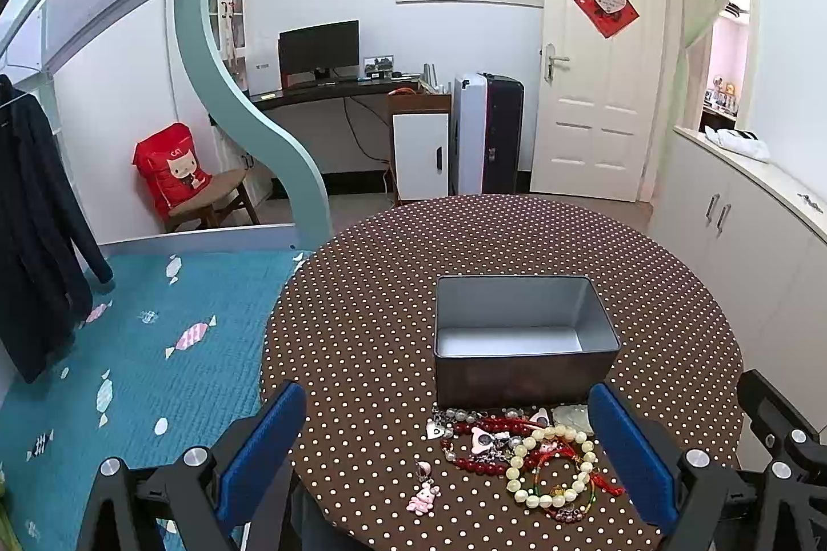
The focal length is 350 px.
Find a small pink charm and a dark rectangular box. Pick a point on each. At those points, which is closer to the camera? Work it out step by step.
Small pink charm: at (423, 500), depth ≈ 21.4 cm
Dark rectangular box: at (515, 340), depth ≈ 33.7 cm
Comparison: 21.4 < 33.7
Answer: small pink charm
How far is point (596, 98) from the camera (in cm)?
184.7
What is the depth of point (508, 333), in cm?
34.3
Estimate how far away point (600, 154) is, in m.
2.09
